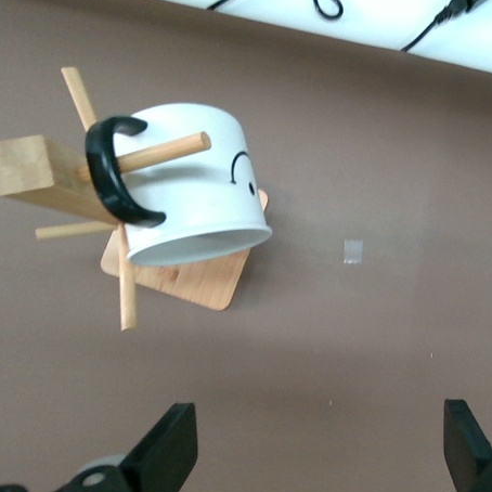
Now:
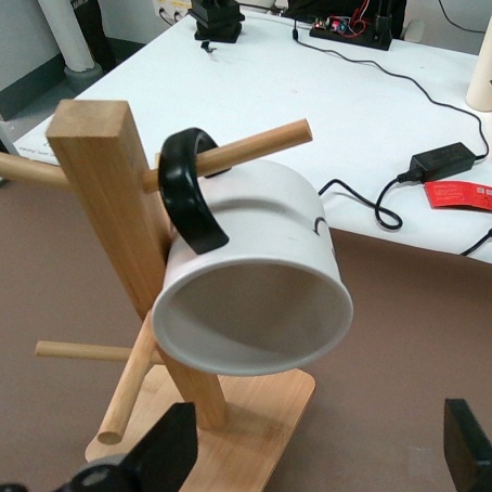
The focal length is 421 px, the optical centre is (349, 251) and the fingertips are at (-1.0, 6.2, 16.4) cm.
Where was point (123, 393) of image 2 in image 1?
[126, 300]
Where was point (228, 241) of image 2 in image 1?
[165, 217]
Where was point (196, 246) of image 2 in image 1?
[141, 225]
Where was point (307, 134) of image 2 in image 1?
[205, 146]
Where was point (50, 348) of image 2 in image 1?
[46, 233]
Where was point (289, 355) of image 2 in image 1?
[234, 242]
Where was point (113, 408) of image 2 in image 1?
[124, 311]
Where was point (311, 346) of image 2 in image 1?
[249, 241]
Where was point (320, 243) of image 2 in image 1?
[237, 189]
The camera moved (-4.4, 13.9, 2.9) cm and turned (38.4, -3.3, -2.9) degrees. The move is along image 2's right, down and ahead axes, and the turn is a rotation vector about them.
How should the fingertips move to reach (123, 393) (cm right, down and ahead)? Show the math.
Match in image 1: (126, 300)
Lens distortion: small
With the camera's turn undone = (126, 300) rotated by (-38.4, 3.3, 2.9) degrees = (68, 644)
Disparity in y = 644 − 393 = 251 px
Pixels from centre = 644 − 251 = 393 px
Depth = (focal length × move down − pixels from centre × move ahead) ÷ disparity = (421 × 13.9 − 393 × 2.9) ÷ 251 = (5851.9 − 1139.7) ÷ 251 = 4712.2 ÷ 251 = 18.8 cm
Right of the camera = (x − centre x) × depth ÷ focal length = (123 − 349) × 18.8 ÷ 421 = -10.1 cm
Down from the camera = (y − centre y) × depth ÷ focal length = (393 − 251) × 18.8 ÷ 421 = 6.3 cm
From the fingertips = (right, down, depth) − fingertips = (-10.1, 6.3, 18.8) − (-1.0, 6.2, 16.4) = (-9.1, 0.1, 2.4) cm
Is that point where the fingertips would close? no
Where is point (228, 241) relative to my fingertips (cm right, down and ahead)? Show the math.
Match in image 1: (165, 217)
Lens distortion: small
With the camera's turn undone = (165, 217) rotated by (-38.4, 3.3, 2.9) degrees = (157, 518)
Disparity in y = 518 − 241 = 277 px
Pixels from centre = 518 − 251 = 267 px
Depth = (focal length × move down − pixels from centre × move ahead) ÷ disparity = (421 × 13.9 − 267 × 2.9) ÷ 277 = (5851.9 − 774.3) ÷ 277 = 5077.6 ÷ 277 = 18.3 cm
Right of the camera = (x − centre x) × depth ÷ focal length = (228 − 349) × 18.3 ÷ 421 = -5.3 cm
Down from the camera = (y − centre y) × depth ÷ focal length = (241 − 251) × 18.3 ÷ 421 = -0.4 cm
From the fingertips = (right, down, depth) − fingertips = (-5.3, -0.4, 18.3) − (-1.0, 6.2, 16.4) = (-4.3, -6.6, 1.9) cm
Is that point where the fingertips would close? no
